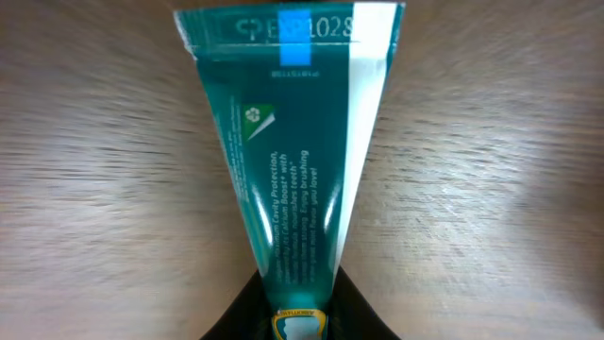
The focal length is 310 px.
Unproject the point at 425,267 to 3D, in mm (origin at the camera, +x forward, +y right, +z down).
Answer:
(112, 45, 36)

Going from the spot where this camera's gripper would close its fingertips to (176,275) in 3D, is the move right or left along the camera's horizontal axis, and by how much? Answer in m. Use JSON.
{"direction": "left", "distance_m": 0.047}

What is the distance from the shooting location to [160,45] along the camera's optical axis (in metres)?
0.07

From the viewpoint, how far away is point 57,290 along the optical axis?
0.12 m

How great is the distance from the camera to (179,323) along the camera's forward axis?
0.449ft

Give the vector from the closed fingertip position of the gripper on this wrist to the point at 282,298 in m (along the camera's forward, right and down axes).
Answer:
(-0.027, -0.004, -0.005)

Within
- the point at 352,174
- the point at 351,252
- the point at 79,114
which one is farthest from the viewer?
the point at 351,252

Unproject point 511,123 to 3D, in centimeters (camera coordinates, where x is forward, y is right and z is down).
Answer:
(7.9, 5.4, -1.2)

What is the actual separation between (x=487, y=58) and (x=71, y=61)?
0.318 feet

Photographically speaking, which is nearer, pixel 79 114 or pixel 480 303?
pixel 79 114

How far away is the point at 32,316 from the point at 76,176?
9.4 centimetres

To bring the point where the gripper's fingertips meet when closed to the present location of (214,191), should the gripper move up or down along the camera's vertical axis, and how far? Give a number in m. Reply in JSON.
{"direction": "up", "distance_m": 0.027}

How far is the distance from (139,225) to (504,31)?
0.380ft

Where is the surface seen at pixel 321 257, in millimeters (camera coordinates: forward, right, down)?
(64, 4, 18)

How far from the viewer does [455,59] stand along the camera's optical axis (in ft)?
0.23

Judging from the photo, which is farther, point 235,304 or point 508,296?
point 508,296

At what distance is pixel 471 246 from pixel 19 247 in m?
0.16

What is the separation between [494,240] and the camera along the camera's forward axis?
10.3cm

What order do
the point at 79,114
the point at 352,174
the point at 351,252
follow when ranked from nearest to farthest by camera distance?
the point at 352,174 → the point at 79,114 → the point at 351,252

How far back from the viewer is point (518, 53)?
69mm

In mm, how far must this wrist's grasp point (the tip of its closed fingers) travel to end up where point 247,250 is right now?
24

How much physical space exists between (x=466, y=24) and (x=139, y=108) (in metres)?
0.08

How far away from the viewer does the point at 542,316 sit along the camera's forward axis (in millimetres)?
130

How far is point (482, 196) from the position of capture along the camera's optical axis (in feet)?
0.30

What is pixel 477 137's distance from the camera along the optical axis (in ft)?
0.27

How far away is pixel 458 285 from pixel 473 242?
0.080 ft

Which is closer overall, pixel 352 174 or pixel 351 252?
pixel 352 174
